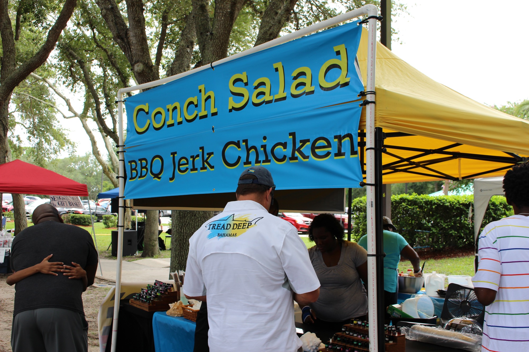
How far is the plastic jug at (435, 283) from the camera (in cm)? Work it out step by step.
Edges: (435, 271), (435, 296)
True span ≈ 28.6 cm
Apparent span = 296 - 271 = 25 px
Focal length ≈ 420 px
Distance from the camera = focal length * true span / apparent span = 420 * 28.6 / 25 = 480.5 cm
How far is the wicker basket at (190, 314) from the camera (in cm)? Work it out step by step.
Edges: (182, 305), (198, 311)
True span ≈ 14.3 cm
Apparent span = sqrt((198 - 182)^2 + (311 - 305)^2) = 17 px
Distance from the camera = focal length * true span / apparent span = 420 * 14.3 / 17 = 353.3 cm
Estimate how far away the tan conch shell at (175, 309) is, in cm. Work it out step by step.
Edges: (166, 312), (182, 312)
True span ≈ 14.4 cm
Apparent span = 182 - 166 = 16 px
Distance from the camera = focal length * true span / apparent span = 420 * 14.4 / 16 = 378.0 cm
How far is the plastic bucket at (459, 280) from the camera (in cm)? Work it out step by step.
Edges: (447, 277), (472, 282)
True span ≈ 26.8 cm
Apparent span = sqrt((472 - 447)^2 + (282 - 277)^2) = 25 px
Distance from the camera = focal length * true span / apparent span = 420 * 26.8 / 25 = 450.2 cm
